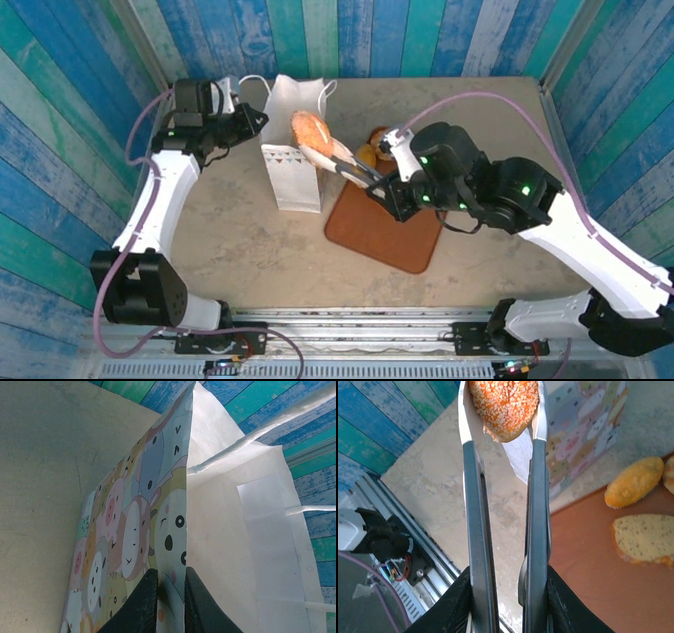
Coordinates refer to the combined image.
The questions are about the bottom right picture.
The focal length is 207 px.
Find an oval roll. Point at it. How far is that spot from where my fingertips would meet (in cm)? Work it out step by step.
Where the fingertips would meet: pixel (509, 575), depth: about 9.6 cm
Oval roll: pixel (634, 482), depth: about 36.3 cm
Forward = object depth - fingertip depth = 36.3 - 9.6 = 26.7 cm
Right of the fingertips: about 22.6 cm
Down from the fingertips: about -7.4 cm
Straight-line distance = sqrt(forward^2 + right^2 + down^2) = sqrt(26.7^2 + 22.6^2 + (-7.4)^2) = 35.8 cm
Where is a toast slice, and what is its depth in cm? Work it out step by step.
Pixel: (645, 538)
Edges: (642, 514), (642, 562)
Apparent size = 562 - 514 = 48 px
Actual size: about 8.5 cm
Distance = focal length * actual size / apparent size = 207 * 8.5 / 48 = 36.7 cm
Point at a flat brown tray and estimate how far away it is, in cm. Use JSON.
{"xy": [585, 559], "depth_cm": 38.9}
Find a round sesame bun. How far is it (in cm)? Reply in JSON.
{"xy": [503, 405], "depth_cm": 14.1}
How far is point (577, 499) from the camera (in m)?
0.431
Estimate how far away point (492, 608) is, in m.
0.076
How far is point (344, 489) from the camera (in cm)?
64.0
